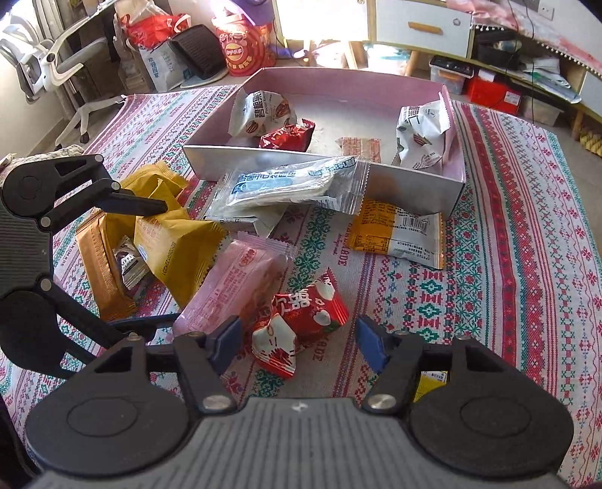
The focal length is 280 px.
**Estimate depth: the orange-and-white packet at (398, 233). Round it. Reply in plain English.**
Depth: 8 inches.

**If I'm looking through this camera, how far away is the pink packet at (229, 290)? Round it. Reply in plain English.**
Approximately 7 inches.

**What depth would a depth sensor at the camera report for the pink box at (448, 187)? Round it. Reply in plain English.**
7 inches or so.

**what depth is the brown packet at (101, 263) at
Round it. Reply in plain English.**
Looks like 8 inches.

